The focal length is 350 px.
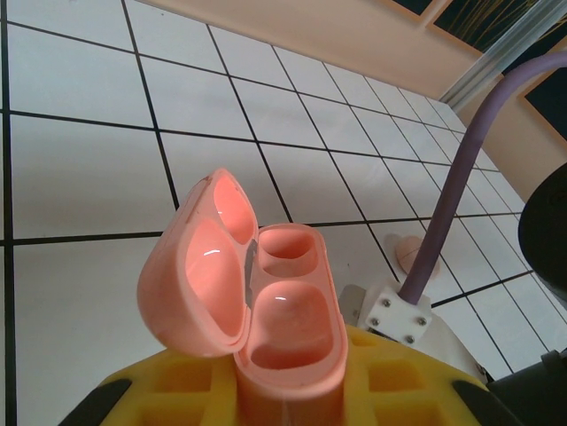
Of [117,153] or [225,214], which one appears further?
[117,153]

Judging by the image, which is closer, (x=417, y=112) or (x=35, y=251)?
(x=35, y=251)

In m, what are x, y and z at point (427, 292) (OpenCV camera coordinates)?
(0.148, 0.079, 0.355)

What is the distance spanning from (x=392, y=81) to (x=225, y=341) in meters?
0.763

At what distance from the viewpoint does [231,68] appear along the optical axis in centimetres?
40.6

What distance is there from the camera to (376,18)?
1.891 ft

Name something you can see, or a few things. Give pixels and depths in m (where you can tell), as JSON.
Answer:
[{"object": "salmon-pink charging case", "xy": [285, 324], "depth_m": 0.077}, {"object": "purple cable", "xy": [448, 186]}, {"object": "earbud", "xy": [407, 251], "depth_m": 0.356}]

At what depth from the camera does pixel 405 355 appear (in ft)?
0.235

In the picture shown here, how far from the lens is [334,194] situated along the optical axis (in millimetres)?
369

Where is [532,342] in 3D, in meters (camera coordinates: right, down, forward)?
(0.293, 0.148, 0.404)

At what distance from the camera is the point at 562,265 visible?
9.3cm

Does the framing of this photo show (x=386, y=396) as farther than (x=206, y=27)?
No

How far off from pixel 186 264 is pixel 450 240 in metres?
0.442

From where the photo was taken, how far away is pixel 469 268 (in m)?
0.427

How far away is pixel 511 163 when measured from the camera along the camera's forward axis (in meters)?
0.754

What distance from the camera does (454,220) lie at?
47.8 cm

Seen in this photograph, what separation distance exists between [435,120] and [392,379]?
2.331ft

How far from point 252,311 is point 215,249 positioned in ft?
0.052
